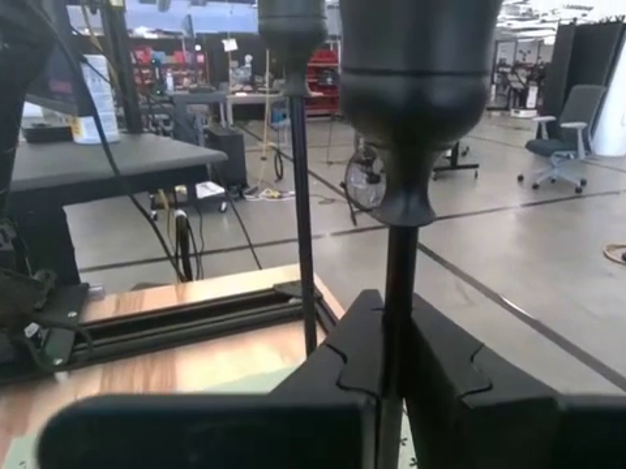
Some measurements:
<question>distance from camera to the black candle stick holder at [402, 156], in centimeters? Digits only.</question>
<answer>8.2</answer>
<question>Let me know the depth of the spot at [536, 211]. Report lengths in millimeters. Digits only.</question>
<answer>3355</answer>
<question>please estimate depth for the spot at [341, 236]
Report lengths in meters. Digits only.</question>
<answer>2.996</answer>
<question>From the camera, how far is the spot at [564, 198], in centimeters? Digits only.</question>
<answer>361.7</answer>
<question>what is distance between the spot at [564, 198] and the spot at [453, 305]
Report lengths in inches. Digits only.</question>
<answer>87.6</answer>
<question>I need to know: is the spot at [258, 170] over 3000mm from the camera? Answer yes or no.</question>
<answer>yes</answer>
